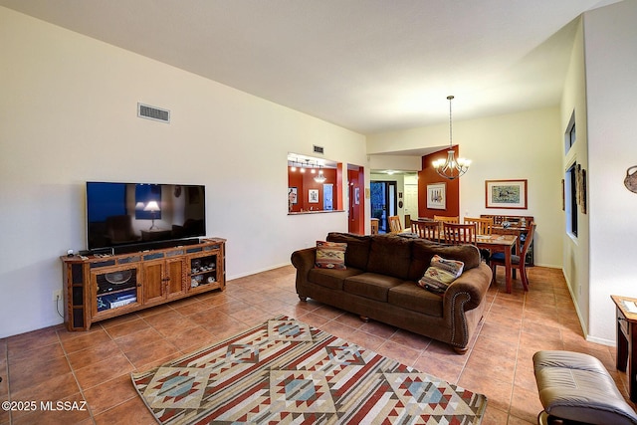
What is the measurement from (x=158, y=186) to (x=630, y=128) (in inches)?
199

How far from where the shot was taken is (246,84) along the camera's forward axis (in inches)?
177

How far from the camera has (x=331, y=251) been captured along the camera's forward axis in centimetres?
376

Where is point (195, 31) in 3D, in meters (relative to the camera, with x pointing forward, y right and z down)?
(3.08, -1.37, -2.02)

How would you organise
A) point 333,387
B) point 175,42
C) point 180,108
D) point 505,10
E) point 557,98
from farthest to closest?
point 557,98 → point 180,108 → point 175,42 → point 505,10 → point 333,387

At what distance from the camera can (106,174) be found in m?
3.38

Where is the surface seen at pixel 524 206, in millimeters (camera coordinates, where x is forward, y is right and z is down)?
(5723, 4265, -124)

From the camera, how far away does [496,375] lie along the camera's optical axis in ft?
7.15

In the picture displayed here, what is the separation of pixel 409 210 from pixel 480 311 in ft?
29.3

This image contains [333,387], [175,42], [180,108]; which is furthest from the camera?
[180,108]

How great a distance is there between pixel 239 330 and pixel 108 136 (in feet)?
9.33

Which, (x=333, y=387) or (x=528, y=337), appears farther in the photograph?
(x=528, y=337)

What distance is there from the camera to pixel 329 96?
4949 mm

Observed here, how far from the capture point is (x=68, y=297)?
9.47 ft

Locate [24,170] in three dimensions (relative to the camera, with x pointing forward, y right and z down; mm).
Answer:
(2889, -3081, -438)

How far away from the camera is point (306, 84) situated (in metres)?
4.44

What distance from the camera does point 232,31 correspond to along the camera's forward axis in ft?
10.0

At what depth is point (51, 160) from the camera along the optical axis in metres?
3.04

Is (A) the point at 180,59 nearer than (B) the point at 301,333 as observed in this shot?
No

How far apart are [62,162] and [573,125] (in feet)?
21.5

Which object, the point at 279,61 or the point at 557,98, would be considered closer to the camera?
the point at 279,61

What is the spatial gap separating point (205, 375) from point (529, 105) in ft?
22.0

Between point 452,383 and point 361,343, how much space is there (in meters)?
0.83
